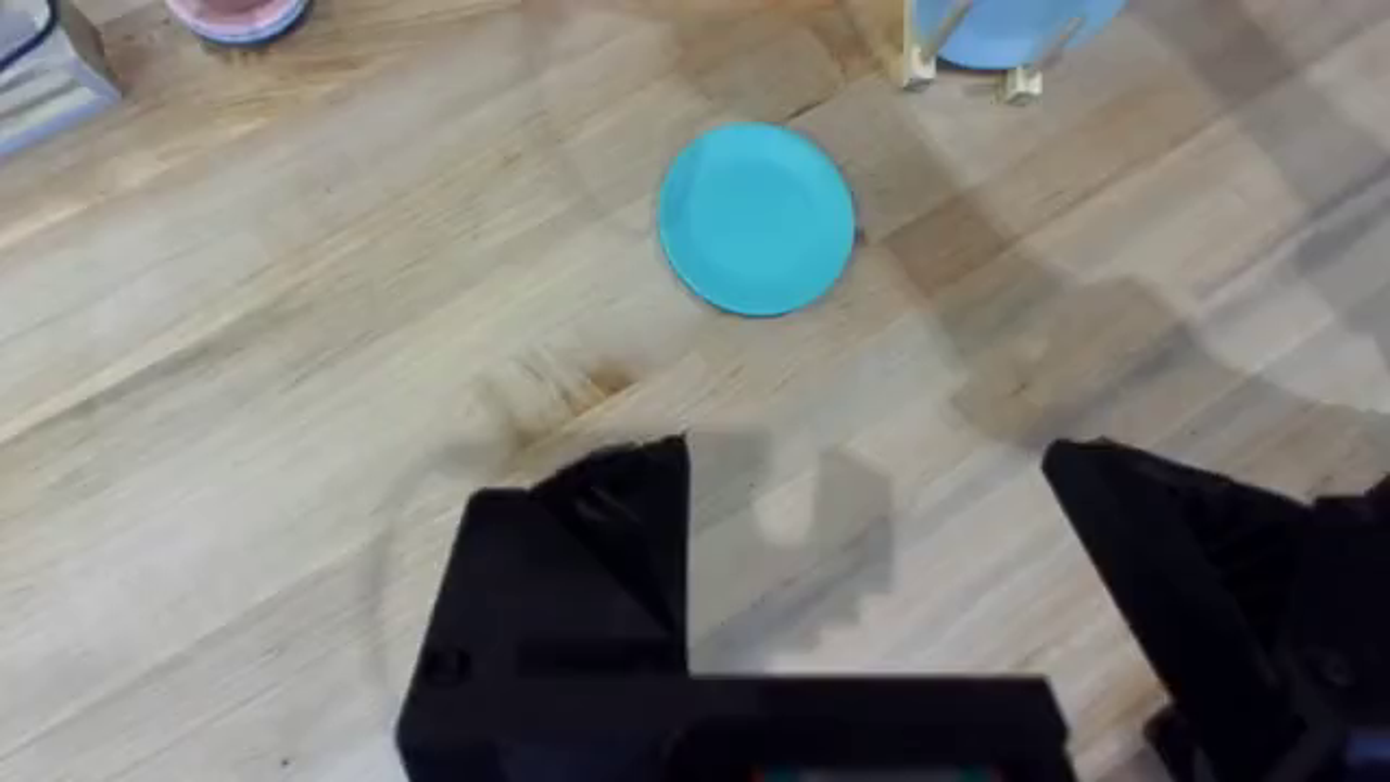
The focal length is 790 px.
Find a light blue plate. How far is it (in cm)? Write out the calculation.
Location: (754, 207)
Edge pixels: (659, 220), (852, 220)
Size in pixels = 852 - 659 = 193 px
Real size ≈ 11.3 cm
Distance from the camera = focal length · real size / size in pixels = 790 · 11.3 / 193 = 46.3 cm
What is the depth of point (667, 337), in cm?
44.9
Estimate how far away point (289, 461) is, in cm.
41.6
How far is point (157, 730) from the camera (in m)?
0.391
